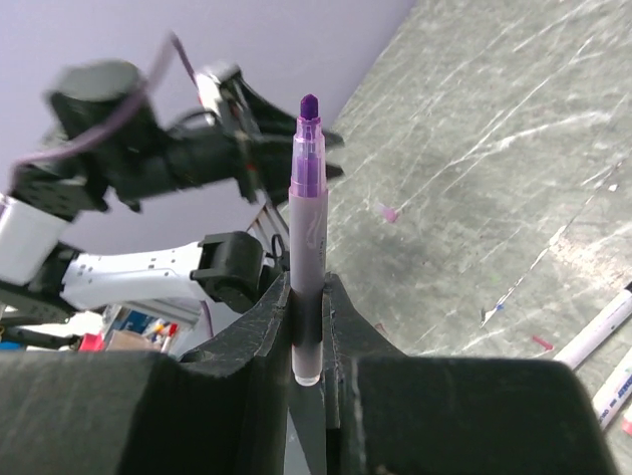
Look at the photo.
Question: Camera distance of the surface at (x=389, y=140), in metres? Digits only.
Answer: 0.563

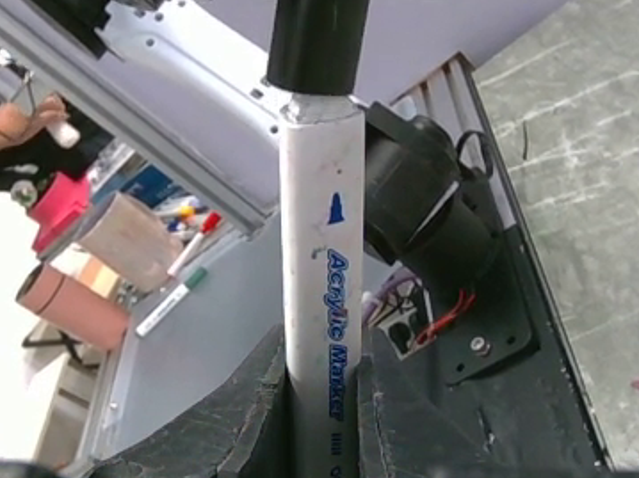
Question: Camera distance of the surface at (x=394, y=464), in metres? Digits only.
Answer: 0.076

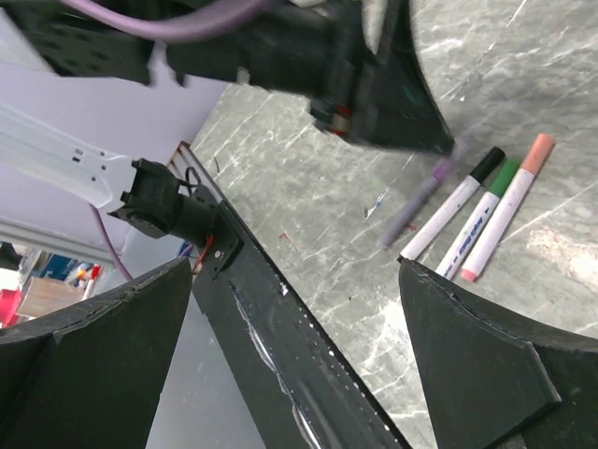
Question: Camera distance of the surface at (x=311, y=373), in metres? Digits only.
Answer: 0.348

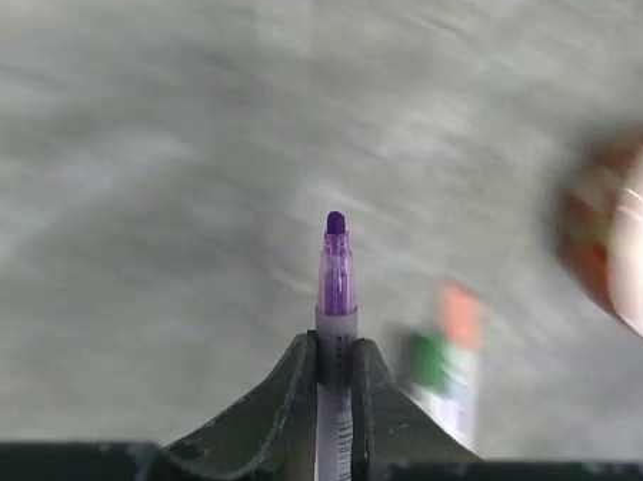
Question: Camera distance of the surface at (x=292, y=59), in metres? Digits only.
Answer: 0.203

